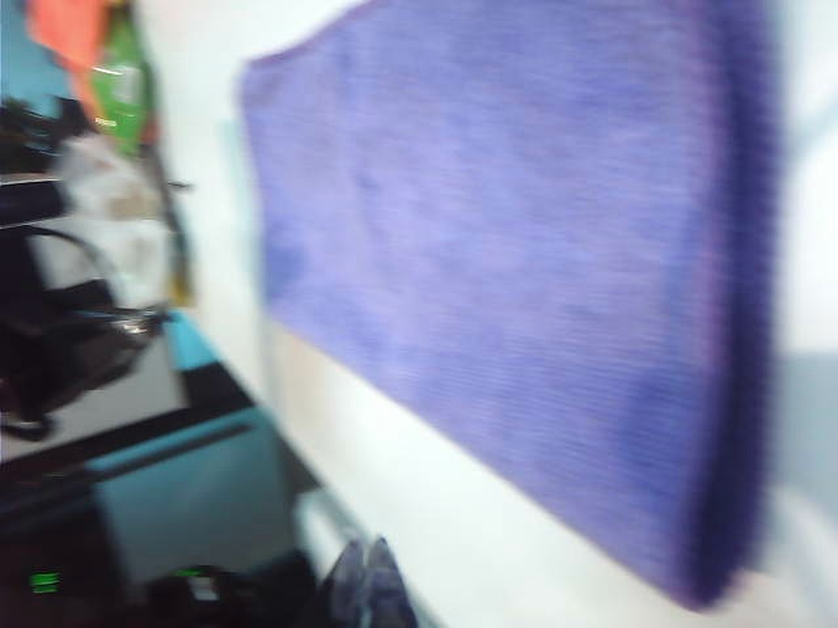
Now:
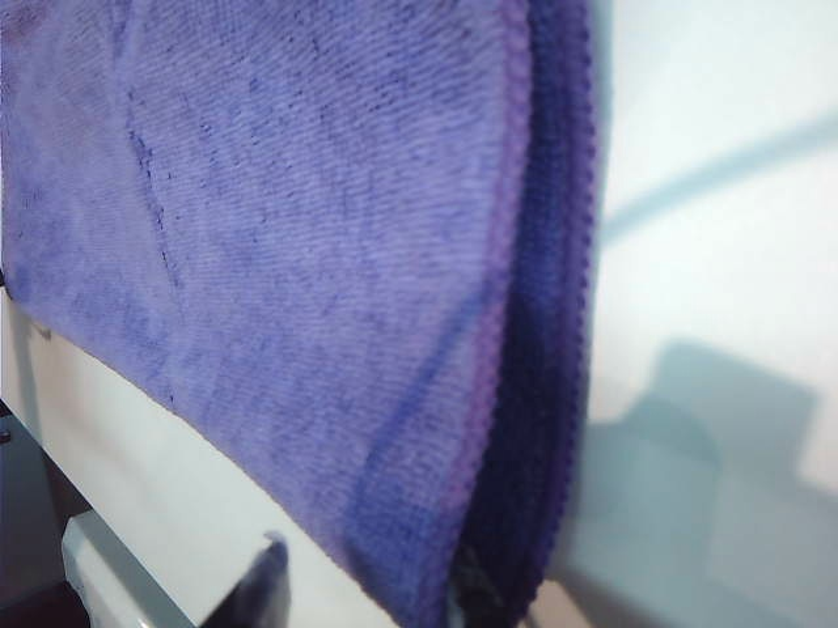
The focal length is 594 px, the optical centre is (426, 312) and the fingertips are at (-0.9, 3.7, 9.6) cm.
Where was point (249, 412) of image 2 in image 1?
[467, 397]
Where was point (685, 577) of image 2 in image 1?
out of view
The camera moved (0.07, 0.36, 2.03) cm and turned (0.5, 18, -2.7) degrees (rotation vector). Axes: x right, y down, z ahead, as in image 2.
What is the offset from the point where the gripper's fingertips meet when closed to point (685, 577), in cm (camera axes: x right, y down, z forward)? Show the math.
Same point in image 1: out of view, so can't triangulate
Estimated depth: about 9.9 cm
Right of the camera = (x - centre x) * depth / focal length = (685 - 426) * 9.9 / 594 = 4.3 cm
Down from the camera = (y - centre y) * depth / focal length = (577 - 312) * 9.9 / 594 = 4.4 cm
Offset = (right, down, depth) - fingertips = (4.3, 4.4, 9.9) - (-0.9, 3.7, 9.6) = (5.2, 0.7, 0.3) cm
Is that point where the fingertips would close? no
